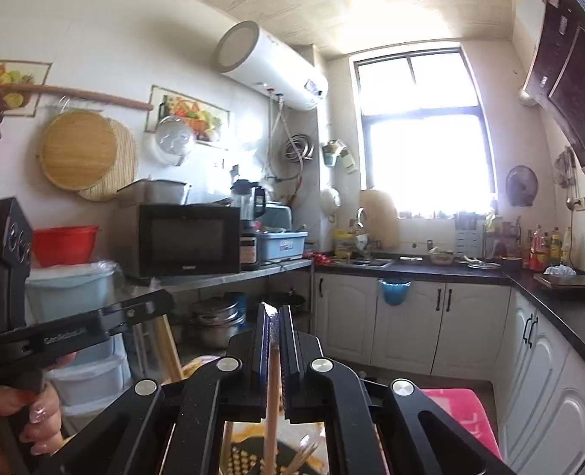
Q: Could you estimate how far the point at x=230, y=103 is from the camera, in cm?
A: 157.5
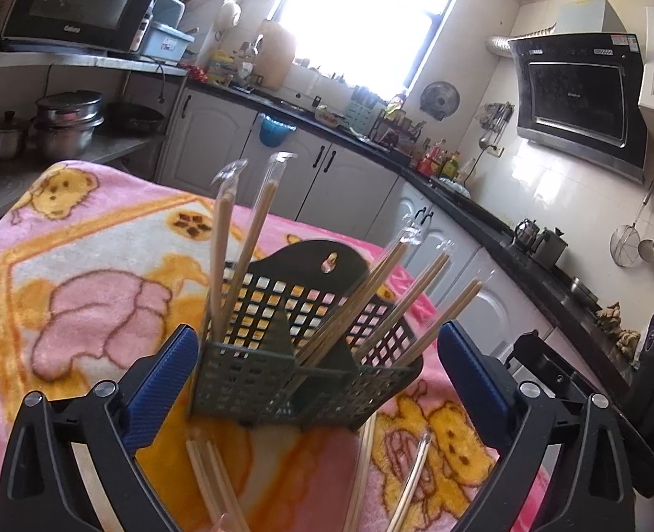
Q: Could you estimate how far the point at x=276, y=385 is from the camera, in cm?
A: 20.1
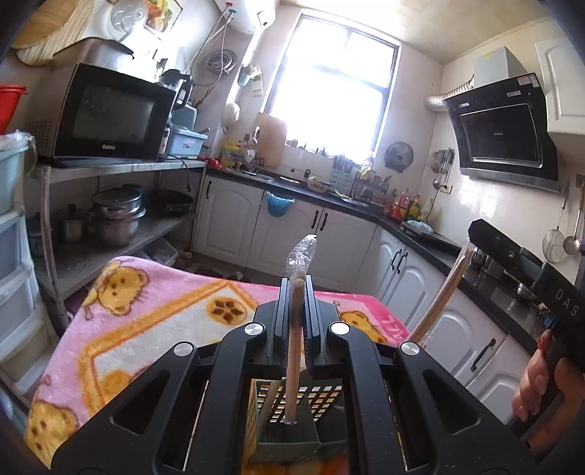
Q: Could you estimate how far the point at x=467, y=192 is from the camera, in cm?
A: 127.9
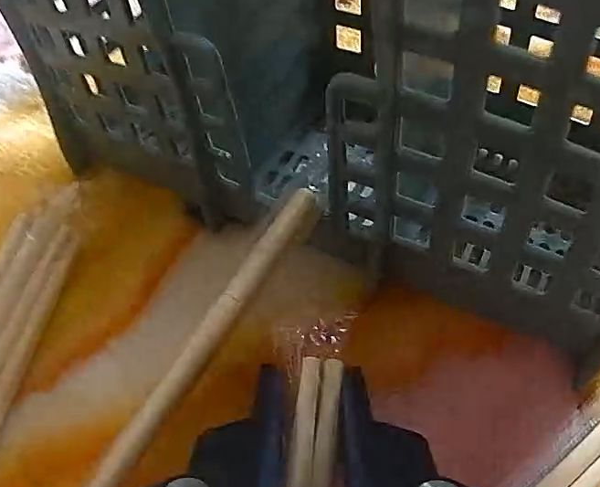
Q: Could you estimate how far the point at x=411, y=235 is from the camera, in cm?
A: 12.6
